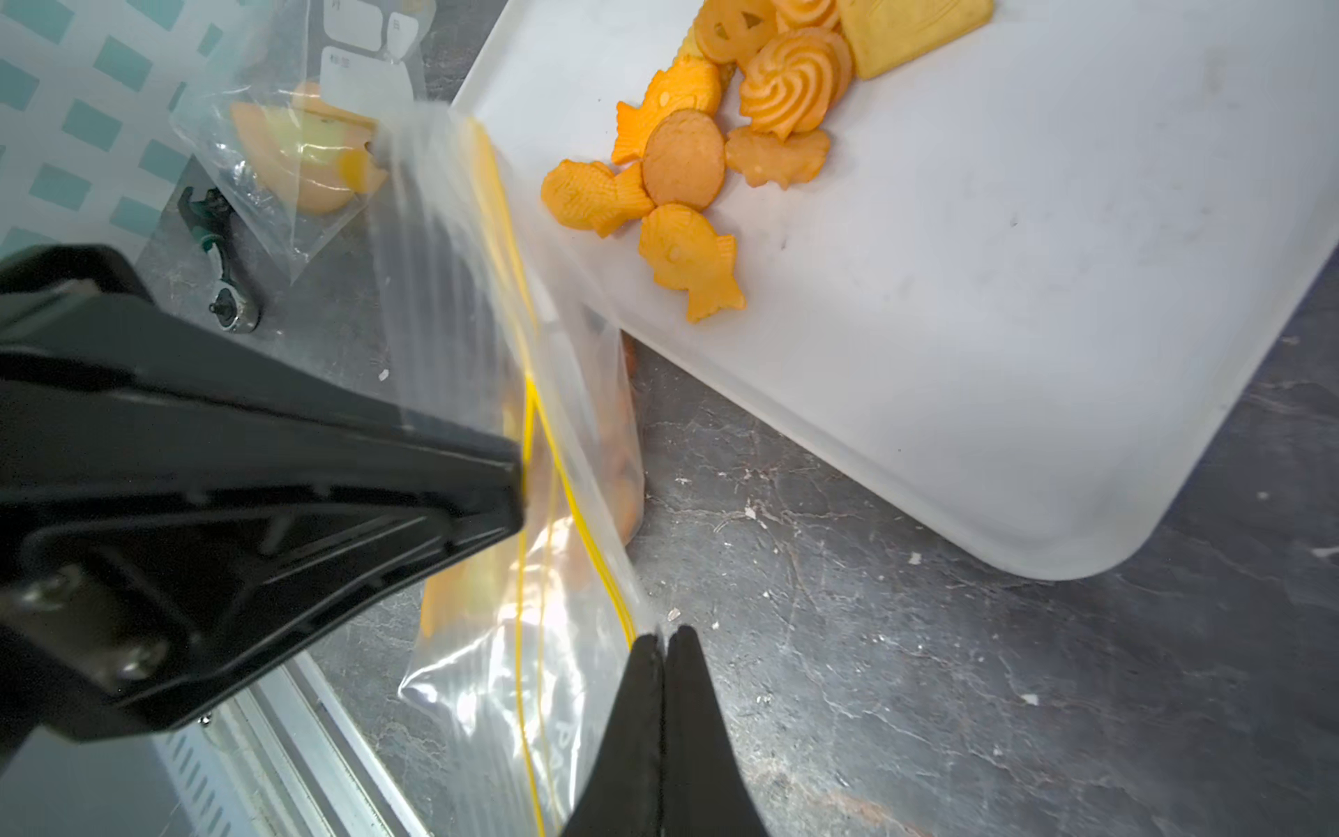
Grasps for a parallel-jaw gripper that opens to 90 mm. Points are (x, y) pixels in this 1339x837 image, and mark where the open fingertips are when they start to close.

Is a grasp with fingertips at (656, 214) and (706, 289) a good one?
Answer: No

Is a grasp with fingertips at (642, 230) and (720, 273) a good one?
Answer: No

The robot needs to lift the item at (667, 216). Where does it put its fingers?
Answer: [[632, 288], [759, 243]]

